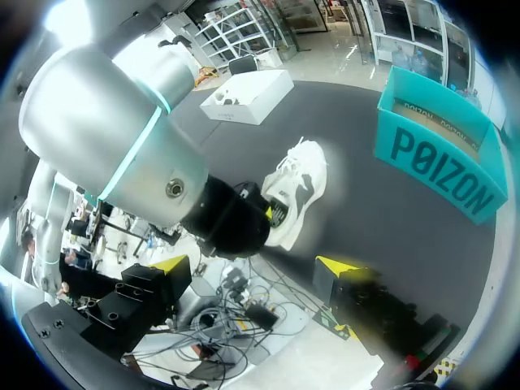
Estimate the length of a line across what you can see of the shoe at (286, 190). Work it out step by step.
True size ~ 12.2 cm
Opposite edges: (265, 178), (311, 205)
Size in the image = sqrt((311 - 265)**2 + (205 - 178)**2) = 53 px
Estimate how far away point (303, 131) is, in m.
0.51
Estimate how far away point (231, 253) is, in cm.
19.2
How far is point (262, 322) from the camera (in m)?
0.84
